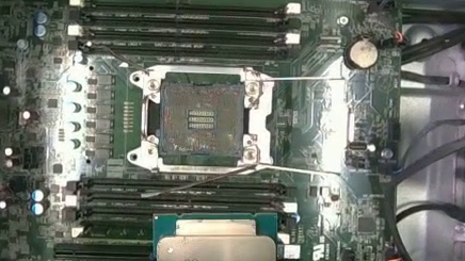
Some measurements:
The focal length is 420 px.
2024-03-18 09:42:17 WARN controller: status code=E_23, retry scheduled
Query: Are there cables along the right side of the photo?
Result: Yes, several dark cables run along the right side.
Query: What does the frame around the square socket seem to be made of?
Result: It seems to be made of metal.
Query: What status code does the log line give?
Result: The log line gives the status code E_23.
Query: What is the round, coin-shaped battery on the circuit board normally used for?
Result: Keeping the clock and settings powered
Query: Could a parallel gripper set to 3 centimetres close around the dark square socket @ x=197, y=119? Answer in JSON.
Result: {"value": false}
Query: please estimate depth for the dark square socket @ x=197, y=119
Answer in centimetres. Answer in JSON.
Result: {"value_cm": 30.0}
